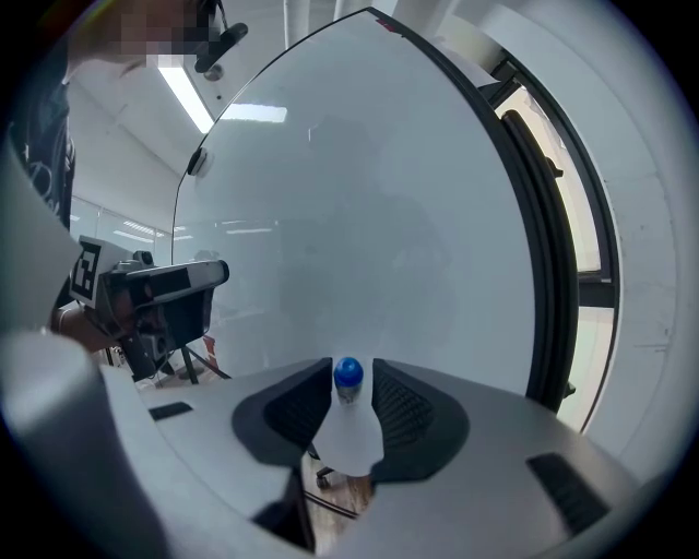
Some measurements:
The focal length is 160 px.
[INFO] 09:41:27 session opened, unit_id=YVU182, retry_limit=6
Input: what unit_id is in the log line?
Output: YVU182
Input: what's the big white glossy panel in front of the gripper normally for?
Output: writing and drawing on
Input: What is the depth value of the board near (360, 195)?
Output: ~6.1 inches.
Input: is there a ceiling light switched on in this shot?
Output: Yes, a ceiling light is on.
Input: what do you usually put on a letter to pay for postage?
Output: a stamp
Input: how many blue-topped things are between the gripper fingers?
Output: There is one.
Input: Is the camera closer to the spot near (348, 375) than to the spot at pixel (368, 306)?
Output: Yes.
